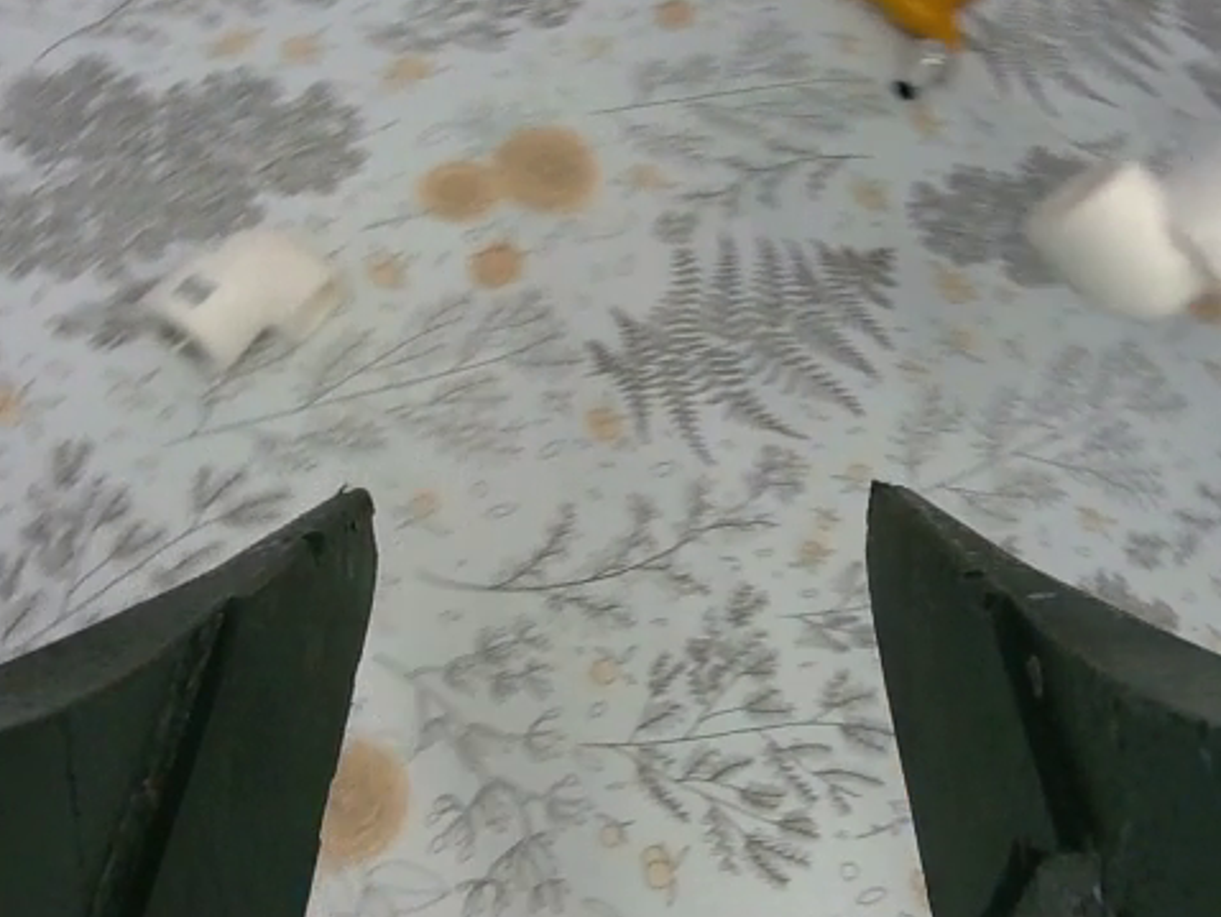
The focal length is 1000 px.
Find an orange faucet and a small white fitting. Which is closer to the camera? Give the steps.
Orange faucet: at (920, 1), depth ≈ 50.5 cm
Small white fitting: at (256, 284), depth ≈ 35.4 cm
Comparison: 35.4 < 50.5
Closer: small white fitting
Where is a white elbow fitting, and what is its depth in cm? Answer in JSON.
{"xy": [1143, 243], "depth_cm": 26.3}
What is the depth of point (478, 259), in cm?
41.6
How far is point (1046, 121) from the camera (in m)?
0.522
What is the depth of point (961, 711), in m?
0.107
